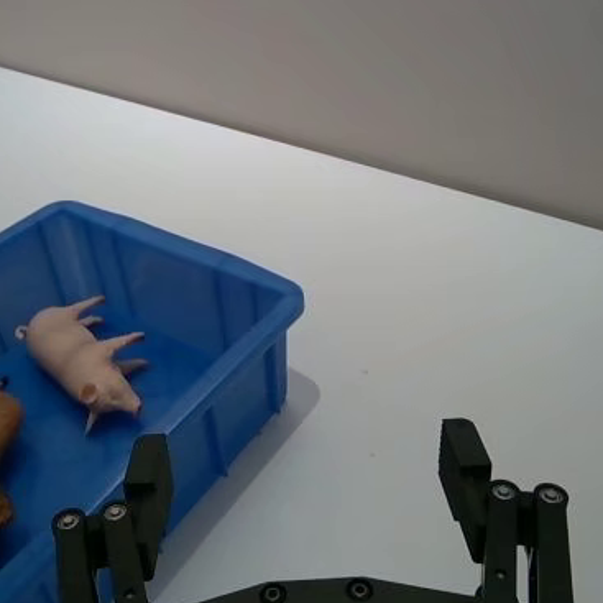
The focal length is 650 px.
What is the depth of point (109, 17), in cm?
65.9
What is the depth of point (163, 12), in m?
0.613
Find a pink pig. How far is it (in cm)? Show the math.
Position in the image: (61, 344)
Opposite edges: (60, 383), (128, 333)
Span in the image = √((128 − 60)² + (383 − 333)²) = 84 px
Real span ≈ 4.4 cm
Depth = focal length × real span ÷ span in the image = 650 × 4.4 ÷ 84 = 34.0 cm
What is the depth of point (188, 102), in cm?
65.8
